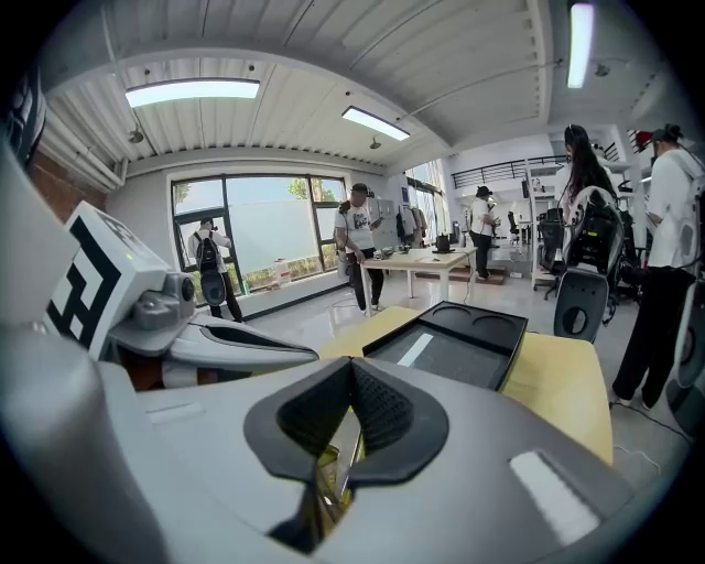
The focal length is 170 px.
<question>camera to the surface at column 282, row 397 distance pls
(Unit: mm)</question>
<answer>58 millimeters.</answer>
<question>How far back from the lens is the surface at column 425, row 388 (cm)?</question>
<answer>6.3 centimeters.</answer>
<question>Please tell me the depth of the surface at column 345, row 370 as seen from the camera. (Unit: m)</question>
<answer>0.095 meters.</answer>
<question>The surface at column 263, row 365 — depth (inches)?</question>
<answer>3.9 inches.</answer>
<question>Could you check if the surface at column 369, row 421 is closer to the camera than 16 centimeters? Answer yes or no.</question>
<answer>Yes.</answer>
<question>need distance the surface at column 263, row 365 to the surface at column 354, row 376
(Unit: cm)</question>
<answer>6.1 centimeters.</answer>
